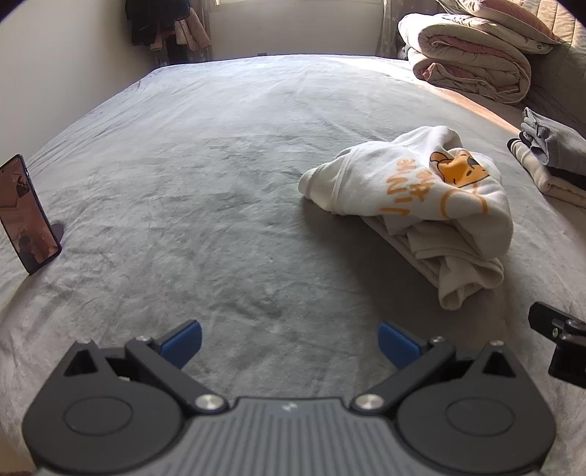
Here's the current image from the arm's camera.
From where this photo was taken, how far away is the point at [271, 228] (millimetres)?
Roughly 286 millimetres.
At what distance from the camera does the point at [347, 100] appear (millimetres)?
The point at [347, 100] sits about 558 millimetres away.
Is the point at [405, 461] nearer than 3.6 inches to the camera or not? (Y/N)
Y
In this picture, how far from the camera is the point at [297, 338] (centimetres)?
It's about 20.4 centimetres away.
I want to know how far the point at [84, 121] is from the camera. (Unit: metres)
About 0.786 metres.
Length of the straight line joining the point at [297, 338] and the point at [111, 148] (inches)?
Best guess: 23.7 inches.
